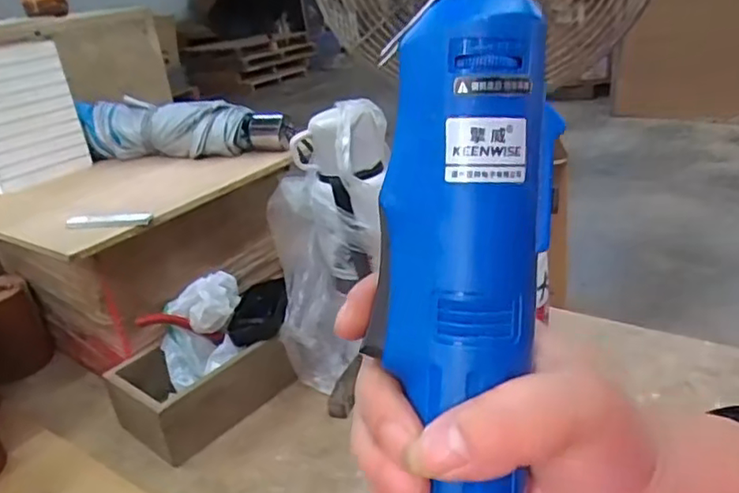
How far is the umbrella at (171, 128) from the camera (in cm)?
70.8
